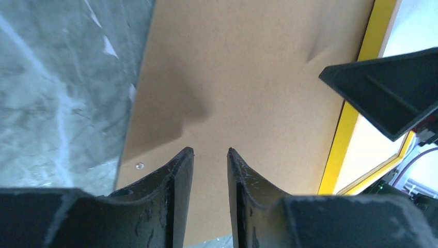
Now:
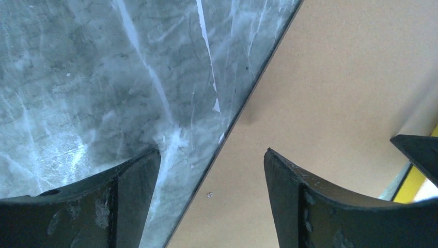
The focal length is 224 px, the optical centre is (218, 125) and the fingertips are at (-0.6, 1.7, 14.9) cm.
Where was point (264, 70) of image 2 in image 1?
out of view
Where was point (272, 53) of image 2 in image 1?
out of view
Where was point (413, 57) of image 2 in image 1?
out of view
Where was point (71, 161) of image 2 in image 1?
out of view
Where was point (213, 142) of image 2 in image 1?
[122, 98]
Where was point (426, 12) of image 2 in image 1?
out of view
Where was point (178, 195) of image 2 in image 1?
[98, 173]
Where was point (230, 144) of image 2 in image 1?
[145, 97]
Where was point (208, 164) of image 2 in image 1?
[125, 128]
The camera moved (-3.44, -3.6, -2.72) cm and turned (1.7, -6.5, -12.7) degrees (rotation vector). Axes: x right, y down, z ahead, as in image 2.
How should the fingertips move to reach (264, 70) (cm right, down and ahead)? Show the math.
Same point in image 1: out of view, so can't triangulate
Depth ~ 15.6 cm
Right of the camera = (x - centre x) * depth / focal length = (264 - 218) * 15.6 / 224 = 3.2 cm
Down from the camera = (y - centre y) * depth / focal length = (70 - 125) * 15.6 / 224 = -3.8 cm
Offset = (right, down, depth) - fingertips = (3.2, -3.8, 15.6) - (-0.6, 1.7, 14.9) = (3.8, -5.5, 0.7) cm
Would closing now pinch that exact spot? no
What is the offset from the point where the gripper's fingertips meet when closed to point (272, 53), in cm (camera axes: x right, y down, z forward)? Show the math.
Same point in image 1: out of view, so can't triangulate
Depth ~ 15.3 cm
Right of the camera = (x - centre x) * depth / focal length = (272 - 218) * 15.3 / 224 = 3.7 cm
Down from the camera = (y - centre y) * depth / focal length = (53 - 125) * 15.3 / 224 = -4.9 cm
Offset = (right, down, depth) - fingertips = (3.7, -4.9, 15.3) - (-0.6, 1.7, 14.9) = (4.3, -6.6, 0.4) cm
Would closing now pinch that exact spot? no
